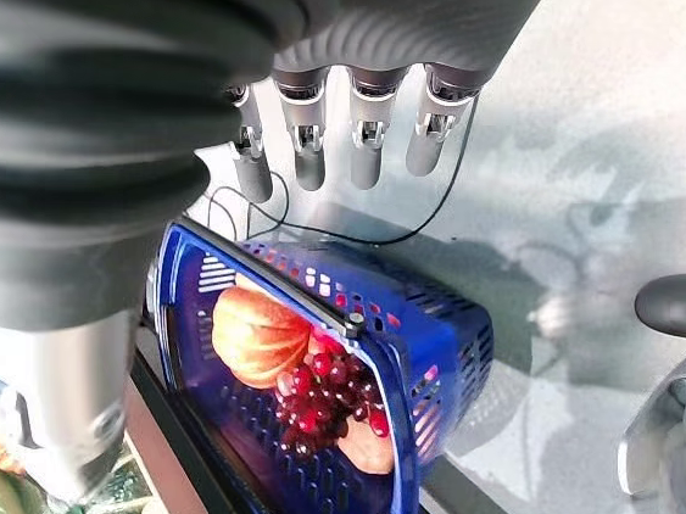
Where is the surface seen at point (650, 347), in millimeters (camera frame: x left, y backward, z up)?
(-392, -498, -117)

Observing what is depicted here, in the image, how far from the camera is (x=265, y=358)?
538 millimetres

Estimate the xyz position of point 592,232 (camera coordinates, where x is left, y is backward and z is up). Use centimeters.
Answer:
(-33.0, -52.3, 3.1)

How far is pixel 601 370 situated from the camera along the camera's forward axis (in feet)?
1.75

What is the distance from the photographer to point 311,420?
459 millimetres

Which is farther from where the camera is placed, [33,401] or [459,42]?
[459,42]

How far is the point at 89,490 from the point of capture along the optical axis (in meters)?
0.08

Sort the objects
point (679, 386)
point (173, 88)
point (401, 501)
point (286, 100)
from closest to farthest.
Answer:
point (173, 88) → point (286, 100) → point (679, 386) → point (401, 501)

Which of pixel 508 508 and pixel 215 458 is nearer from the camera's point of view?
pixel 215 458

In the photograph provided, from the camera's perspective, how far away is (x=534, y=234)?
0.56 metres

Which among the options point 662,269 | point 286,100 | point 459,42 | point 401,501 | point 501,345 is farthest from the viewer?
point 501,345

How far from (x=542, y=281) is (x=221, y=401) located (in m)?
0.52

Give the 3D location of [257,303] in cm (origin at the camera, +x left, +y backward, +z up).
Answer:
(11.7, -53.3, -6.7)

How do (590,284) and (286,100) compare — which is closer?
(286,100)

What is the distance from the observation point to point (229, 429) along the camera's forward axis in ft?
1.80

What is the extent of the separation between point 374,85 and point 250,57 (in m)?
0.08

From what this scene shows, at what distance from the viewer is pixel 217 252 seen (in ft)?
1.44

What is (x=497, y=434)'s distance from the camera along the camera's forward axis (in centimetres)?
63.3

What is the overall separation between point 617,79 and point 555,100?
0.07 meters

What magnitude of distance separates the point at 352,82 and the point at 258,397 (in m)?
0.57

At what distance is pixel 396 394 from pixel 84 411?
26.7 cm

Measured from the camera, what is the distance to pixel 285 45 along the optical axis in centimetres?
6.6

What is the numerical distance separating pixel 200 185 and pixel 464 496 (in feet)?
2.62
